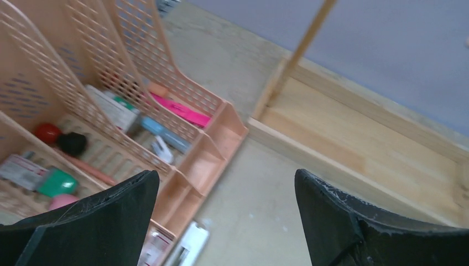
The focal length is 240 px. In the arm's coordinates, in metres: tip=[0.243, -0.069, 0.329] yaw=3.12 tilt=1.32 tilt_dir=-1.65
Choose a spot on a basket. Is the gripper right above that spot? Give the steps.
Basket: pixel (80, 60)
Where the gripper would land: (197, 229)
Error right in the picture ≈ -0.230 m
Error up in the picture ≈ 0.262 m
Picture right, in the arm's axes = (cos(yaw), sin(yaw)) = (cos(3.12), sin(3.12)) = (-1.000, 0.022)
Picture up, in the arm's axes = (-sin(yaw), cos(yaw)) = (-0.022, -1.000)
Move = error right · picture right + error up · picture up = -0.230 · (-1.000, 0.022) + 0.262 · (-0.022, -1.000) = (0.224, -0.267) m
Goal = tip + move = (0.243, -0.069) + (0.224, -0.267) = (0.467, -0.336) m
Distance to move = √(0.224² + (-0.267)²) = 0.349 m
Lined up (within 0.02 m)? 0.349 ≥ 0.02, so no
